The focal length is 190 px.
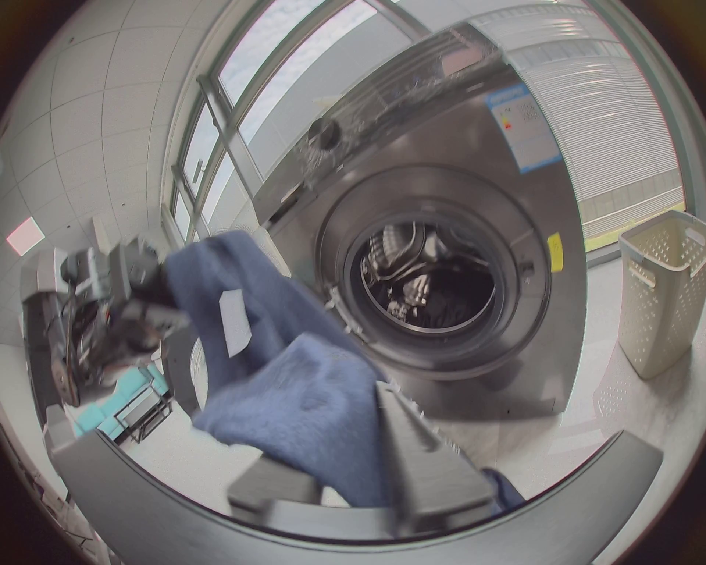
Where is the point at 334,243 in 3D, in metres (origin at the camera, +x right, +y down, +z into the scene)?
(-0.040, -0.079, 0.386)

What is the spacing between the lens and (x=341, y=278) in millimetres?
421

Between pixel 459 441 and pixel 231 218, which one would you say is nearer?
pixel 459 441

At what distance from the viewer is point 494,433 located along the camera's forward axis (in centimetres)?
36.2

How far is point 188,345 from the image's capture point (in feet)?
1.01

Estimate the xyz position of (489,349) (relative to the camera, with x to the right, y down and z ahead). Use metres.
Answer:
(0.261, 0.131, 0.313)

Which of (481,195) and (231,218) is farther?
(231,218)

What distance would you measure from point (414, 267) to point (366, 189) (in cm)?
39.3

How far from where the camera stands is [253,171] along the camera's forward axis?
1.32 m

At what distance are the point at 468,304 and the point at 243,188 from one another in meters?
1.93

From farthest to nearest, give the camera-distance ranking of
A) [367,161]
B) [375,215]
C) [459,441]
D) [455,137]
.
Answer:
1. [459,441]
2. [375,215]
3. [367,161]
4. [455,137]

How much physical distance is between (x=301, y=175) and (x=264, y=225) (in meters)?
0.18

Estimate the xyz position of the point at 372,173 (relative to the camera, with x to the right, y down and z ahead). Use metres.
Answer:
(0.028, -0.170, 0.275)

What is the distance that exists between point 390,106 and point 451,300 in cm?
43.0

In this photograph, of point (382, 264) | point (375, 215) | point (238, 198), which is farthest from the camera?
point (238, 198)

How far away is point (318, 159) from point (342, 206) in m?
0.09

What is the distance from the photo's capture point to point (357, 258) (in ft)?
1.28

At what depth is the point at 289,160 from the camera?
0.33 metres

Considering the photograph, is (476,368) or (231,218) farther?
(231,218)

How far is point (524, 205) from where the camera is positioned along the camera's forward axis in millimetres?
190

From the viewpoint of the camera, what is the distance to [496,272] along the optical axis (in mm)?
253

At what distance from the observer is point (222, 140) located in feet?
3.93

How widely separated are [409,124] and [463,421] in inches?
28.55
